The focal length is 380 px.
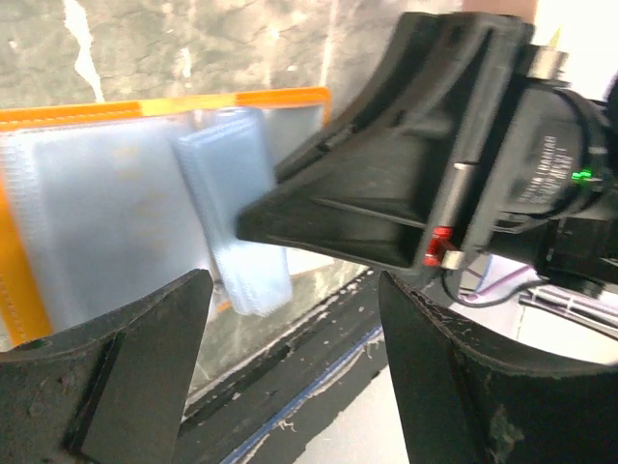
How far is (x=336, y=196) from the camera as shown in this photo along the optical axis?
0.522 feet

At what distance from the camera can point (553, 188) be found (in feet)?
0.526

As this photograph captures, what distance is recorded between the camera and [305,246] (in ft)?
0.541

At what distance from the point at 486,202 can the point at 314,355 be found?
168 millimetres

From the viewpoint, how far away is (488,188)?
145mm

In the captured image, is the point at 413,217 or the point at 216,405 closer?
the point at 413,217

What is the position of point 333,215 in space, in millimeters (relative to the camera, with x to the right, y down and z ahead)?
(11, -8, 163)

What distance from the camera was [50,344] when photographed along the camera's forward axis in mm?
76

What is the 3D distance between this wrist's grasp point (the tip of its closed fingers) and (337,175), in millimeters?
44

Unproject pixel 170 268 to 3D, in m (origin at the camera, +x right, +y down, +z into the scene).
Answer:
(-0.061, 0.015, 0.168)

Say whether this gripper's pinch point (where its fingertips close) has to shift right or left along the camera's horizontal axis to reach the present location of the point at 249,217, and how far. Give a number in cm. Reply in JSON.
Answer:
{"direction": "left", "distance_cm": 2.6}

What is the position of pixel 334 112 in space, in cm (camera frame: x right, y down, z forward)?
(1.5, -7.0, 21.7)

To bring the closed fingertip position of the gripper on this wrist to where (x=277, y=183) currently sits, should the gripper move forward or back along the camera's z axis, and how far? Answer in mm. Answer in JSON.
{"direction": "forward", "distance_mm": 29}

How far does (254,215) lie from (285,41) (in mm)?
87

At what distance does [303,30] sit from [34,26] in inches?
4.53

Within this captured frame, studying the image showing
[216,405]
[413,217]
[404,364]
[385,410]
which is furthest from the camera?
[385,410]

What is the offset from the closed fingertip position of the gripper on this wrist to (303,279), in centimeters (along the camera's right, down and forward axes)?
(-0.4, 1.0, 8.9)

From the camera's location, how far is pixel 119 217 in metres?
0.147

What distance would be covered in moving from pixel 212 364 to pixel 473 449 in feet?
0.519

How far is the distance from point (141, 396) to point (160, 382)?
0.039ft

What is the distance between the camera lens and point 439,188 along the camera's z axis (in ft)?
0.485

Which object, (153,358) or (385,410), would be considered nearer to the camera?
(153,358)

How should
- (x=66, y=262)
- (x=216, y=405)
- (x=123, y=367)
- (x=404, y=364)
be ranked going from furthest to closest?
1. (x=216, y=405)
2. (x=66, y=262)
3. (x=404, y=364)
4. (x=123, y=367)

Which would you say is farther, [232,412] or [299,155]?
[232,412]

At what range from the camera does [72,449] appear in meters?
0.069

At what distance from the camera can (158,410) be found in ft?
0.335

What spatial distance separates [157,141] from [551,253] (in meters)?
0.362
